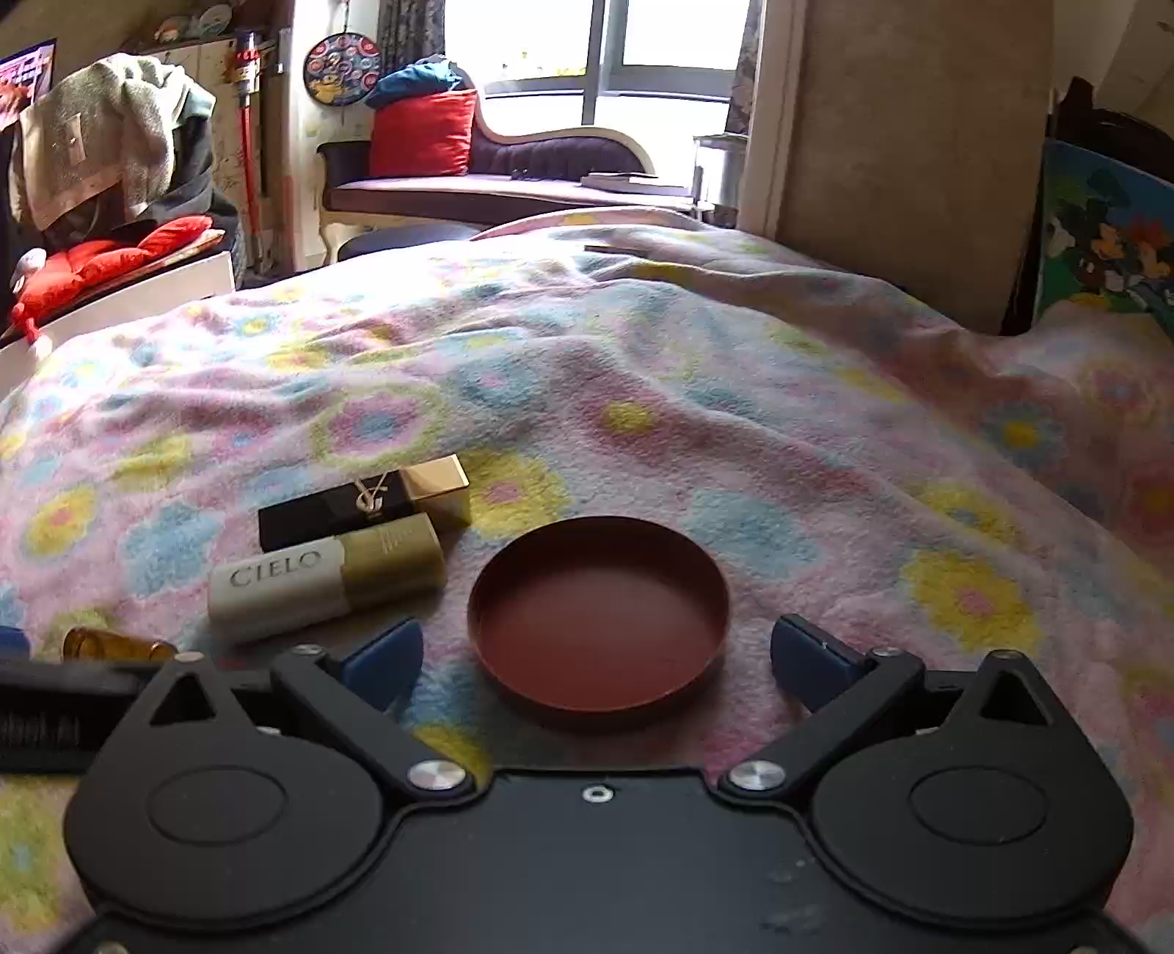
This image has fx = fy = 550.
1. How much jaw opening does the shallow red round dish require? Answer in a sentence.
The width of the shallow red round dish is 6.8 centimetres.
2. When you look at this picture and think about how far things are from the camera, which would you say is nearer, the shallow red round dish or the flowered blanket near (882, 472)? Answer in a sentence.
Checking the shallow red round dish against the flowered blanket, the one with less depth is the shallow red round dish.
